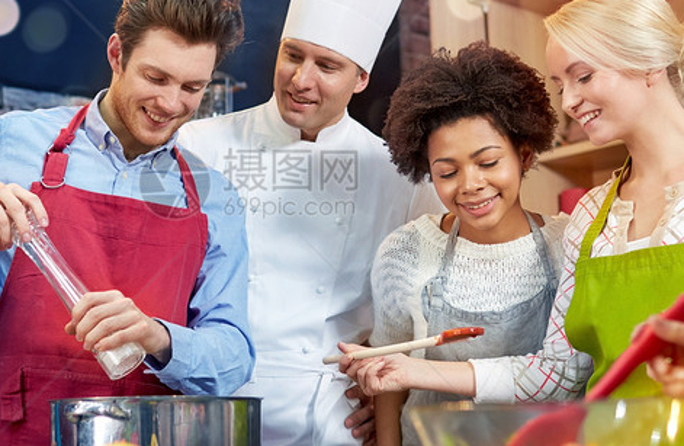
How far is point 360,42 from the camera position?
218 cm

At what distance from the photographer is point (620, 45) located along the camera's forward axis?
1605mm

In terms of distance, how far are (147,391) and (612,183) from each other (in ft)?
2.66

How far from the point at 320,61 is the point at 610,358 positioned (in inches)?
36.6

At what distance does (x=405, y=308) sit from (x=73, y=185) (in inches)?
24.8

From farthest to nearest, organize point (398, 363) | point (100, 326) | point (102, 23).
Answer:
1. point (102, 23)
2. point (398, 363)
3. point (100, 326)

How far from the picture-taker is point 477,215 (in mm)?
1747

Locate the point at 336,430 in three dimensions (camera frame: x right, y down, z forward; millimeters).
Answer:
(-13, 398, 1985)

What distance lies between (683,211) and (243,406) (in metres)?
0.77

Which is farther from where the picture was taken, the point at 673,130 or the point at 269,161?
the point at 269,161

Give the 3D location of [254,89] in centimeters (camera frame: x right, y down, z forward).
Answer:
(-28, -43, 325)

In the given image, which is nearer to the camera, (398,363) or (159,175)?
(398,363)

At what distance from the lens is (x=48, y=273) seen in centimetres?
140

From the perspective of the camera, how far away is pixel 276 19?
11.1 ft

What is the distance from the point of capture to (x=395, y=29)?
398cm

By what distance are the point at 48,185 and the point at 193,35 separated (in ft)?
1.20

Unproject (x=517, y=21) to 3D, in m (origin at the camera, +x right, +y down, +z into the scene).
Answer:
(0.46, -0.54, 2.75)

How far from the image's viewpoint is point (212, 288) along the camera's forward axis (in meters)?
1.77

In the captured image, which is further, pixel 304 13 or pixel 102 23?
pixel 102 23

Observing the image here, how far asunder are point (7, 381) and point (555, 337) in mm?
862

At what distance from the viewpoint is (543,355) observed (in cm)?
160

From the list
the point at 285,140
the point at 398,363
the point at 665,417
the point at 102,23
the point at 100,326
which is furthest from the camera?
the point at 102,23

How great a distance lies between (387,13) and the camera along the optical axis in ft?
7.40
